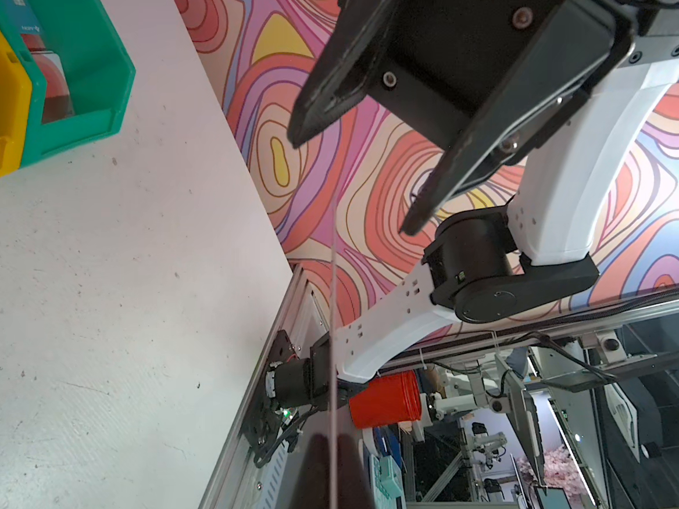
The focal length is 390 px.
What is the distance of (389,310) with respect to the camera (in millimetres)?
438

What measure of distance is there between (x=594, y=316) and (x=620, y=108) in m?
0.692

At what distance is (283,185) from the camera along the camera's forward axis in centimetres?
78.9

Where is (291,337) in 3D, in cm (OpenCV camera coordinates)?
(-8.9, 14.0, 71.7)

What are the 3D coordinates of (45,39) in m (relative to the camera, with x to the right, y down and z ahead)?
(-0.267, -0.183, 0.337)

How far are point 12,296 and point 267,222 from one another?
19.08 inches

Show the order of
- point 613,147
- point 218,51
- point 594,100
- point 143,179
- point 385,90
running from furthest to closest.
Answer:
point 218,51
point 143,179
point 613,147
point 594,100
point 385,90

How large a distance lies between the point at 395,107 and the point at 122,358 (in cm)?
33.4

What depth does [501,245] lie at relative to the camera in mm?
371

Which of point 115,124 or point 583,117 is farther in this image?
point 115,124

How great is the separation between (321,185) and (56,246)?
0.517 m

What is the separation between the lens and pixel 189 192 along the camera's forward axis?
526 millimetres

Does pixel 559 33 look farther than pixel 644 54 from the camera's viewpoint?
No

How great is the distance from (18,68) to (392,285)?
72.1 centimetres

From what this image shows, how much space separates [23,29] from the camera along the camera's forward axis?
313 millimetres

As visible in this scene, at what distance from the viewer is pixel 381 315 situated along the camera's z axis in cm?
44.8

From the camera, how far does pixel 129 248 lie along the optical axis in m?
0.400

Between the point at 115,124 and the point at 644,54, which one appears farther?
the point at 115,124

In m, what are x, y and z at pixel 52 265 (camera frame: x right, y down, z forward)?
(-0.239, 0.008, 0.316)

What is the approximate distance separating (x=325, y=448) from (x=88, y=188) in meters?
0.382

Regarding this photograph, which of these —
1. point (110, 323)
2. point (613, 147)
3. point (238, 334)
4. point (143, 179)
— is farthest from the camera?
point (238, 334)

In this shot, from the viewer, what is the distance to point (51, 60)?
1.098ft

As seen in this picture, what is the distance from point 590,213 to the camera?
0.324m
